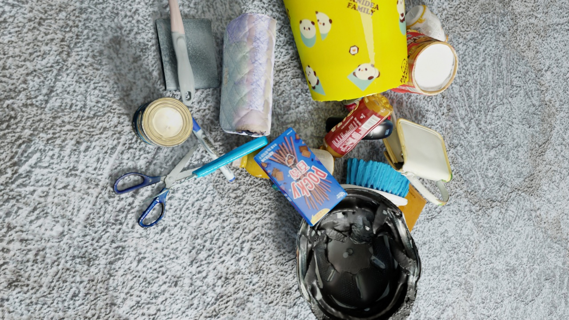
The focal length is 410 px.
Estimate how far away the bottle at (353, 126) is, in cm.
78.7
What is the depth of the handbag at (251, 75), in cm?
69.1
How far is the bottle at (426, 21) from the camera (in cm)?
91.8
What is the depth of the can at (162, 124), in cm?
64.2
